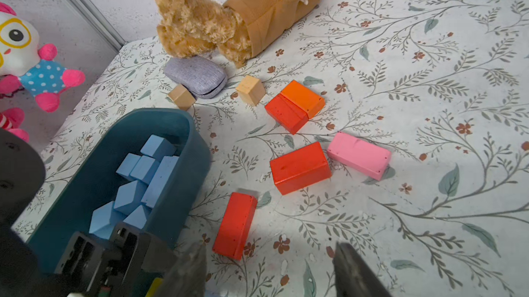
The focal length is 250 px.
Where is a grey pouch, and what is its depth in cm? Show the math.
Pixel: (193, 72)
Opposite edges: (186, 88), (206, 59)
Span in pixels = sqrt((206 - 186)^2 + (88 - 59)^2) = 35 px
True span ≈ 5.9 cm
Distance = focal length * true span / span in pixels = 250 * 5.9 / 35 = 42.1 cm
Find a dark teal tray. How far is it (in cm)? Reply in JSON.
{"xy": [90, 190], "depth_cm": 33.9}
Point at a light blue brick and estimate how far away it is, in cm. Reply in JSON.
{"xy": [131, 192], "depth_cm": 31.9}
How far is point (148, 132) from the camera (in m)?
0.39
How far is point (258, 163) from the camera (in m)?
0.32
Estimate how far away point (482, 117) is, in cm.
25.6
